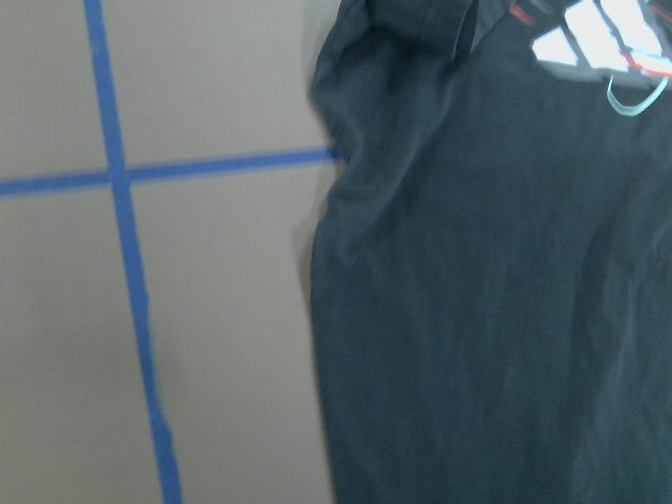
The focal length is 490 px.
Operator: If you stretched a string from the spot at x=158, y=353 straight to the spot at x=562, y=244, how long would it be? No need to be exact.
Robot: 27 cm
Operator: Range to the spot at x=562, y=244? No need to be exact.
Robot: 34 cm
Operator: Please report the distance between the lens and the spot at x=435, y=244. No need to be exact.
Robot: 32 cm
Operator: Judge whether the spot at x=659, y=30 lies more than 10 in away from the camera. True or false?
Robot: true
